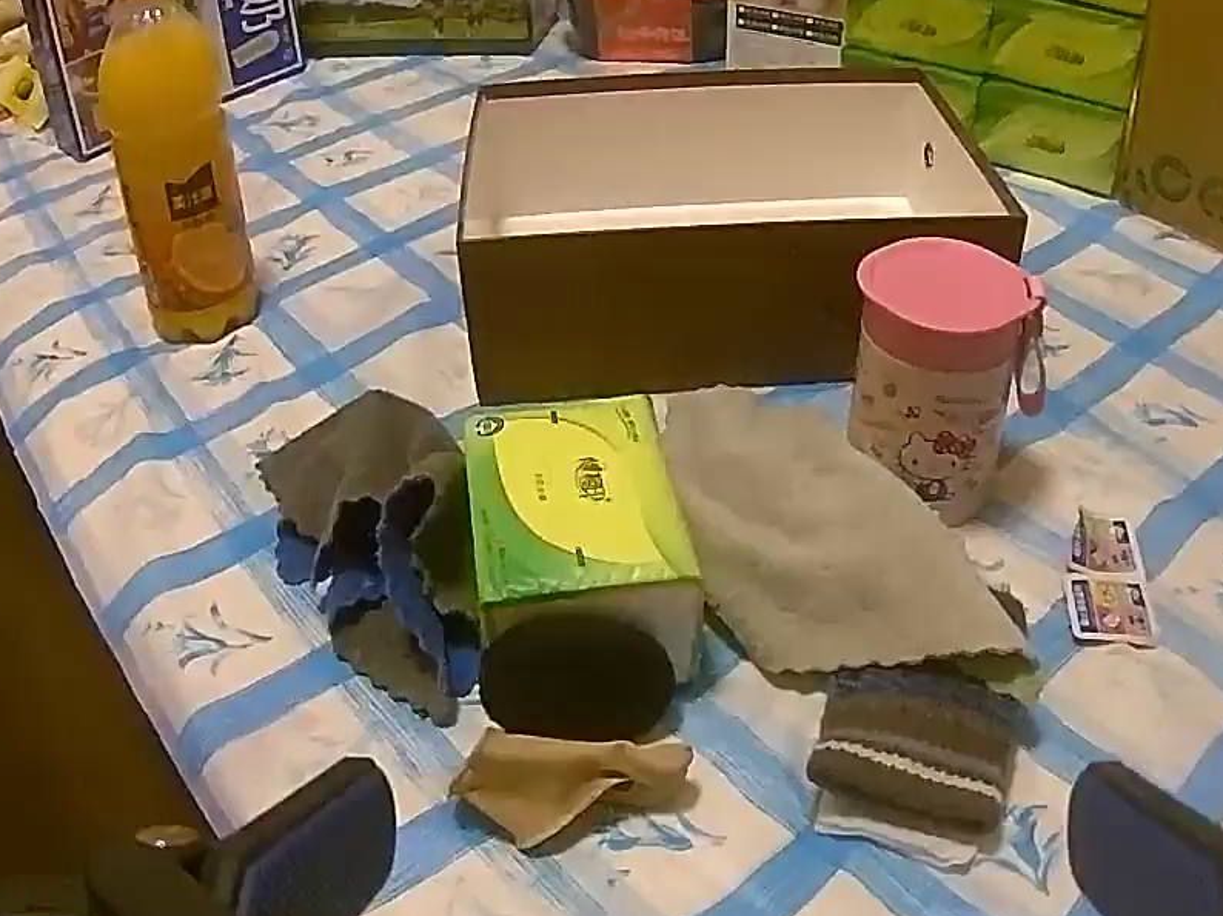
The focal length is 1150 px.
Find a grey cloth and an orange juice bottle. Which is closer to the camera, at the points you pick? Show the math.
Grey cloth: at (827, 565), depth ≈ 55.9 cm
Orange juice bottle: at (160, 71), depth ≈ 65.0 cm
Depths: 55.9 < 65.0
Closer to the camera: grey cloth
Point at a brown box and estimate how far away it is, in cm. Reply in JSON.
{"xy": [649, 231], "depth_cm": 64.4}
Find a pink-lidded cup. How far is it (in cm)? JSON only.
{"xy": [948, 328], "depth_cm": 55.4}
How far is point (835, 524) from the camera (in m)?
0.580
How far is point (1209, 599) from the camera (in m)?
0.597
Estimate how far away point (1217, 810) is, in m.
0.490
